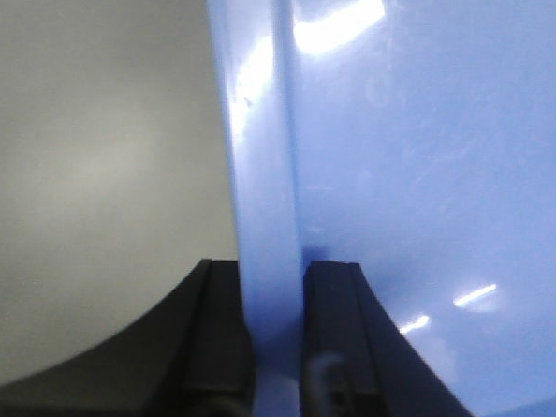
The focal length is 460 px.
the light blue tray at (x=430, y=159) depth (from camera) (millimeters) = 129
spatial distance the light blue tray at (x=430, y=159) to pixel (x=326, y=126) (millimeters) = 31
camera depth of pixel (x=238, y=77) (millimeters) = 89
